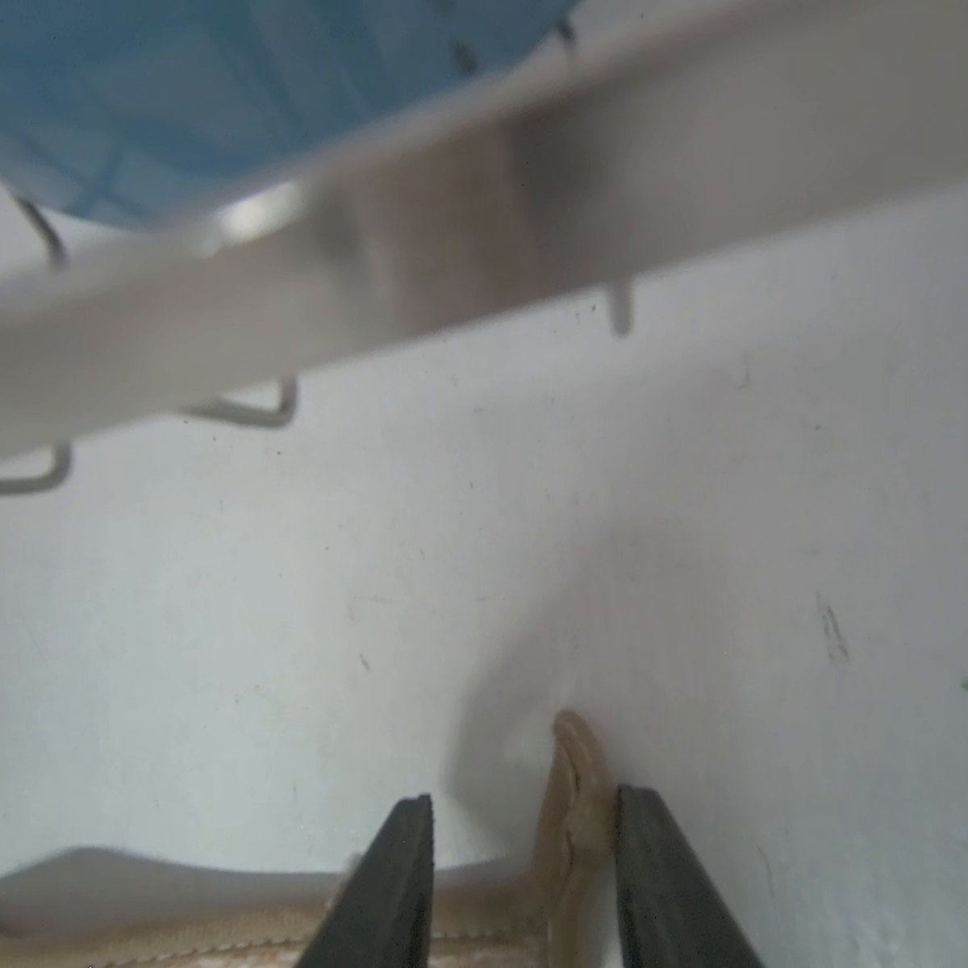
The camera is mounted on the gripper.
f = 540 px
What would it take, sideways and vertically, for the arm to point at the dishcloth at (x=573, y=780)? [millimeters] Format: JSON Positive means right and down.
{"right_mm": 19, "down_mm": -1}
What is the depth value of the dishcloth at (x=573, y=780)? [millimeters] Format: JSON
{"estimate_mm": 98}
